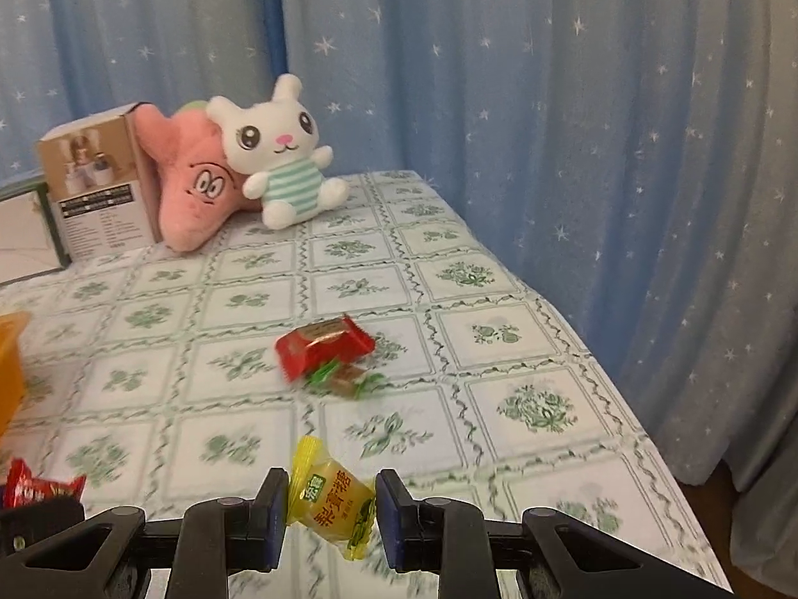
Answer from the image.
[request] Suppose the red snack packet seen at 327,341 and the yellow candy packet seen at 331,503 traded spots. Would the red snack packet seen at 327,341 then be farther from the camera than the yellow candy packet seen at 331,503?
[reply] no
[request] Would it be a mistake to say the red snack packet seen at 327,341 is farther from the camera than the yellow candy packet seen at 331,503?
[reply] no
